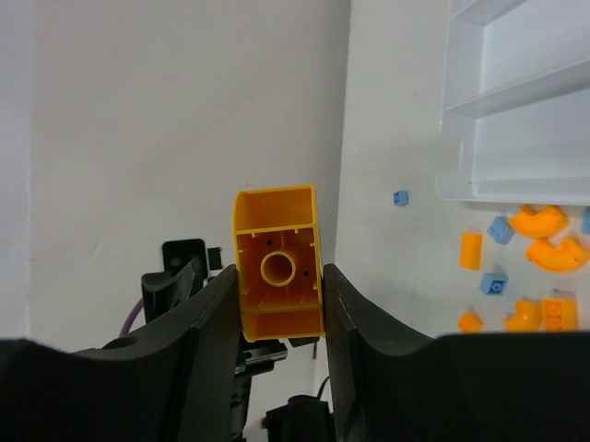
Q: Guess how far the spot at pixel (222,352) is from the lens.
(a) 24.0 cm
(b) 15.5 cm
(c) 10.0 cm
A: c
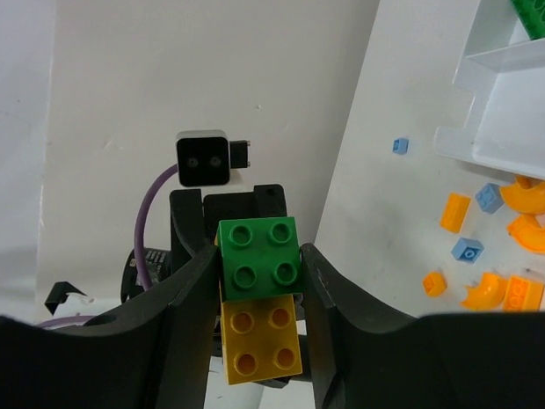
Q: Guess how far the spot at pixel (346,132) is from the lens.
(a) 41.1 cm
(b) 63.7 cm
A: b
